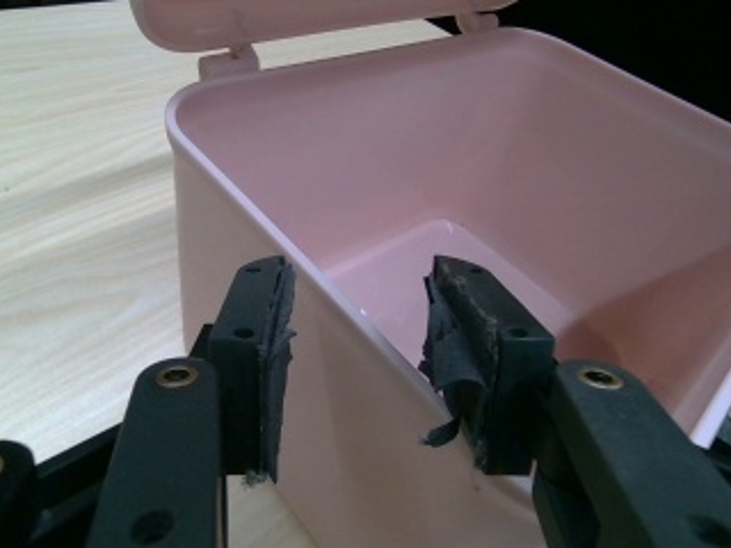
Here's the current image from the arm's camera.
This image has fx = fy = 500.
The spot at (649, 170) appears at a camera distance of 25.2 centimeters.
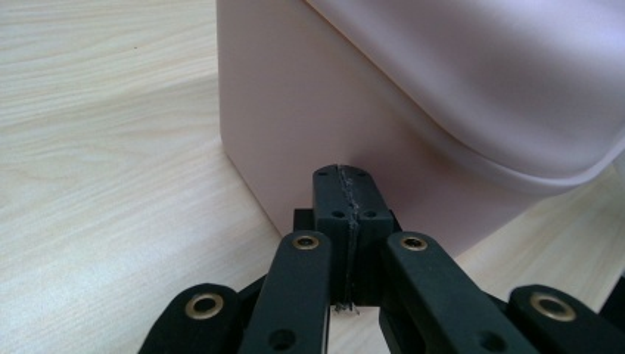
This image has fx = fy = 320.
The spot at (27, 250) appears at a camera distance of 15.2 centimeters.
